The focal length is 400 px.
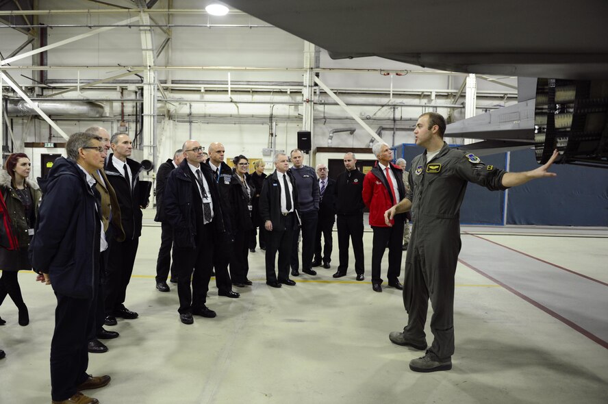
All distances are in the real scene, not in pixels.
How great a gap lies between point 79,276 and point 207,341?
58.0 inches

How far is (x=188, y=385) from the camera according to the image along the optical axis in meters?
2.61

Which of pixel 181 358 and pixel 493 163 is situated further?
pixel 493 163

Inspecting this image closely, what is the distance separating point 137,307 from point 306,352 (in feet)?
6.82

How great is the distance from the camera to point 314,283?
538 cm

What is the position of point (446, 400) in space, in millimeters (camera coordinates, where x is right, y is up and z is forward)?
(896, -1255, 2492)

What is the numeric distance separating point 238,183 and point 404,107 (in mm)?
12194

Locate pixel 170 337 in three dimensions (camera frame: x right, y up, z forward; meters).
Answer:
(-1.16, -1.18, 3.42)

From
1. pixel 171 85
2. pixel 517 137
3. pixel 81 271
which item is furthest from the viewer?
pixel 171 85

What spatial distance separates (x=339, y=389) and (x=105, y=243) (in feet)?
6.27

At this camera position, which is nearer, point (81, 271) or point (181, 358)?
point (81, 271)

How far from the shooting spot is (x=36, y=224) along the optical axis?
219cm

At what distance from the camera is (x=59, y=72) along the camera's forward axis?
15742 millimetres

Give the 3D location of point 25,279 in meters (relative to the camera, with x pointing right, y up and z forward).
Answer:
(-3.70, -1.02, 5.25)

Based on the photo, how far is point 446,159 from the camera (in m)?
2.84

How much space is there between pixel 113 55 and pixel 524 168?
15220mm

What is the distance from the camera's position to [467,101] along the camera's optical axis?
12.7m

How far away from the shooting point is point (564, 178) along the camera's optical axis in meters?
11.8

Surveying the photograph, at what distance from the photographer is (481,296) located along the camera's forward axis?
16.0 ft

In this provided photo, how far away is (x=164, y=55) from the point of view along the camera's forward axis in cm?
1534

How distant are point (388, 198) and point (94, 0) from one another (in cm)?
1496

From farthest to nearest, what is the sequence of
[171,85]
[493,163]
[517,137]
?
[171,85] → [493,163] → [517,137]

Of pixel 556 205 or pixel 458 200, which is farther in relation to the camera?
pixel 556 205
